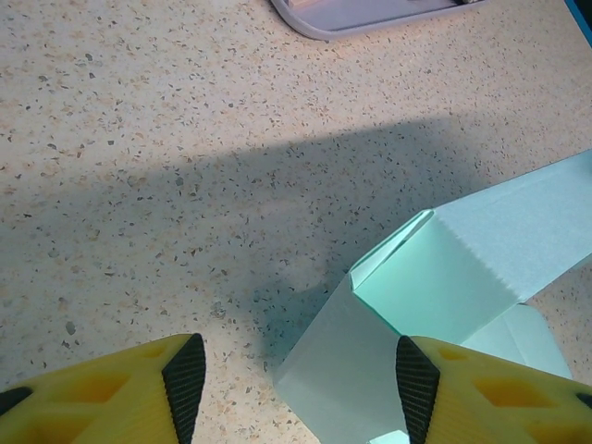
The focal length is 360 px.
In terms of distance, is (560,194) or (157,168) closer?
(560,194)

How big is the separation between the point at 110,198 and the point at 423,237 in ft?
0.477

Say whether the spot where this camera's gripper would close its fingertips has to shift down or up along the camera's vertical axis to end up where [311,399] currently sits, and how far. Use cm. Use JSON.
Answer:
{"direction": "down", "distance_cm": 4.5}

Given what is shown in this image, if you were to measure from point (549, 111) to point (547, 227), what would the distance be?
0.360 m

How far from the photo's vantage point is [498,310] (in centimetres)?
11.4

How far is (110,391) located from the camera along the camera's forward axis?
70 mm

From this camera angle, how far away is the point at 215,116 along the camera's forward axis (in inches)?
8.50

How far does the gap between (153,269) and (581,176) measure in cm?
20.5

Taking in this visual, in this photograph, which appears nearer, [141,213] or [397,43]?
[141,213]

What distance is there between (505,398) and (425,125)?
0.875 feet

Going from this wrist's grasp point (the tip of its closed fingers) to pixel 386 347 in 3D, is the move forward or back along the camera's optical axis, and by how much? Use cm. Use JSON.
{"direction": "forward", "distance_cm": 2.3}

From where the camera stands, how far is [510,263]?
118 millimetres

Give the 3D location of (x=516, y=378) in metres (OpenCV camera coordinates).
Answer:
(0.042, 0.030, 0.068)

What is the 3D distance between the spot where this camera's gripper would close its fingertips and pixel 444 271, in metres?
0.057

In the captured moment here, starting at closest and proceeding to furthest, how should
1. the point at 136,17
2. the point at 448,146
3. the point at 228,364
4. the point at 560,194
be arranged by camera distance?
1. the point at 560,194
2. the point at 228,364
3. the point at 136,17
4. the point at 448,146

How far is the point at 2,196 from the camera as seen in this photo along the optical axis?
0.513ft

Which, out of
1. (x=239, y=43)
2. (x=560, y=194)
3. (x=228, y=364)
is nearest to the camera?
(x=560, y=194)

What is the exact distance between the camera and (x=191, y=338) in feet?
0.278

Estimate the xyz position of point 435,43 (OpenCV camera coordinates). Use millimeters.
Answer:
(136, -174, 348)

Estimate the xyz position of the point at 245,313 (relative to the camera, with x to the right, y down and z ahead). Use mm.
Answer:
(-26, 47, 186)

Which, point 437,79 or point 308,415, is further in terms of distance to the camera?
point 437,79

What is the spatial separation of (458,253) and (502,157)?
0.270 metres

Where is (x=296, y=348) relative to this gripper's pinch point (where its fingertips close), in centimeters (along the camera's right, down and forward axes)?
(-0.1, 2.0, 6.1)

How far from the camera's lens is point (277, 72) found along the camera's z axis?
0.248 meters

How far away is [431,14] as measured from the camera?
343 mm

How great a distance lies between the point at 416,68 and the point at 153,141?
0.799 ft

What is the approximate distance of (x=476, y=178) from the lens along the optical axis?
308mm
